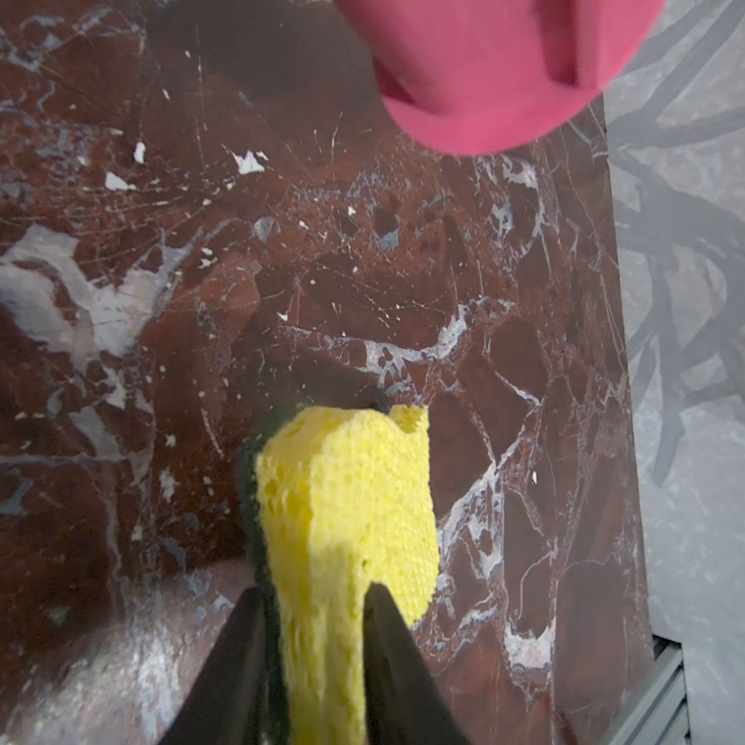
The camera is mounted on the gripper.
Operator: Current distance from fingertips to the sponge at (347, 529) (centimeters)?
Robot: ~1.8 cm.
